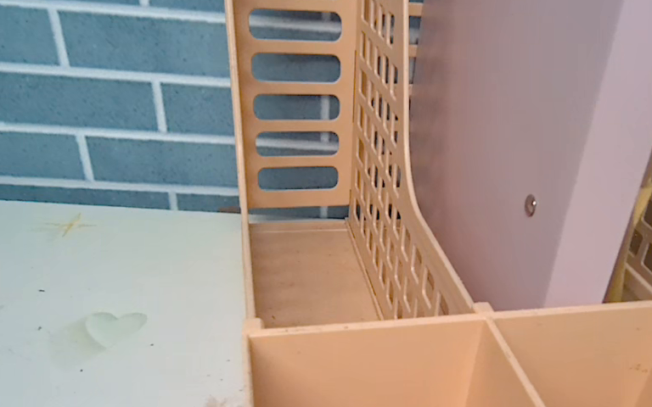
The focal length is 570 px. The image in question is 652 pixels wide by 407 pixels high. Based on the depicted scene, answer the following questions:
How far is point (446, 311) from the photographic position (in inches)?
8.93

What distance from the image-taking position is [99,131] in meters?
0.499

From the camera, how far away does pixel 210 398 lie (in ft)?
0.974

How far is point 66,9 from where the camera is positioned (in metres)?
0.465

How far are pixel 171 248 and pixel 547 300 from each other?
30.4 cm

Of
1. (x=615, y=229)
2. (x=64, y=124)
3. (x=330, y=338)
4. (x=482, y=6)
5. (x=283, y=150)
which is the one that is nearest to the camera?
(x=330, y=338)

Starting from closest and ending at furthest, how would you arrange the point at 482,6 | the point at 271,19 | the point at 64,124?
the point at 482,6
the point at 271,19
the point at 64,124

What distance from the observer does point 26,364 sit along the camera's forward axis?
318 millimetres

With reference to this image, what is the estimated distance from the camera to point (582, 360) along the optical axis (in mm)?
199

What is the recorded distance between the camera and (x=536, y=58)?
9.13 inches

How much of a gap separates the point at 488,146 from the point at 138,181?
33.4 centimetres

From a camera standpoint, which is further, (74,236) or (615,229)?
(74,236)

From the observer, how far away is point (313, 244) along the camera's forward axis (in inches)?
17.52

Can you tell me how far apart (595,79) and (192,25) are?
0.343 meters

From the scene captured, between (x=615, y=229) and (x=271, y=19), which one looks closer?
(x=615, y=229)

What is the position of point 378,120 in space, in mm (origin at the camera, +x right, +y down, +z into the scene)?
(33, -42, 349)

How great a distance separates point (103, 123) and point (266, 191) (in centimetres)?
14.8

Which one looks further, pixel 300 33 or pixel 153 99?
pixel 153 99

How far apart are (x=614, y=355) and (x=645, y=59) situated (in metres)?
0.097

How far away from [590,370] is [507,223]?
0.070 meters

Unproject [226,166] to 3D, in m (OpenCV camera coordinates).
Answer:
(-0.080, -0.024, 0.507)

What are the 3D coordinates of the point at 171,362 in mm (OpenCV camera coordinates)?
(-85, 85, 323)

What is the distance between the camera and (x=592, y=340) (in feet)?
0.644
